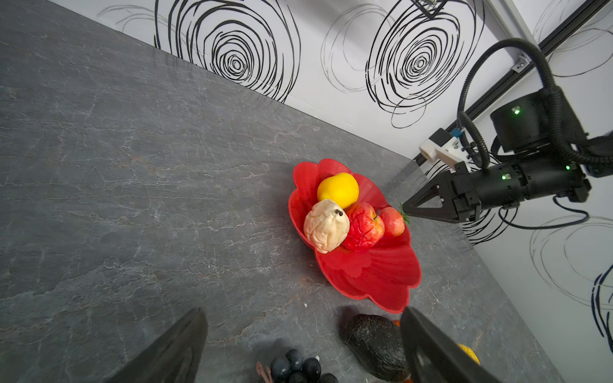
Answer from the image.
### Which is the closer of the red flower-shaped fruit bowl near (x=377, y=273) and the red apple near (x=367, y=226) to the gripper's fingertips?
red apple

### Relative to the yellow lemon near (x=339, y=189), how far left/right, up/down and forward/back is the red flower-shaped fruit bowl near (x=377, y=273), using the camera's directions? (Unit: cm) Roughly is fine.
7 to the right; 13 down; 1 forward

